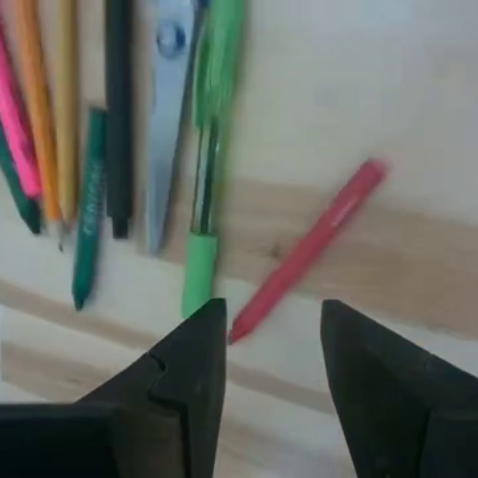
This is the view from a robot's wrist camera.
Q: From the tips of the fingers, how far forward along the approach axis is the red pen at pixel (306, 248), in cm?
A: 4.7 cm
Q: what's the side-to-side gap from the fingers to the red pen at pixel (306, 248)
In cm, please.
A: Right 1.5 cm
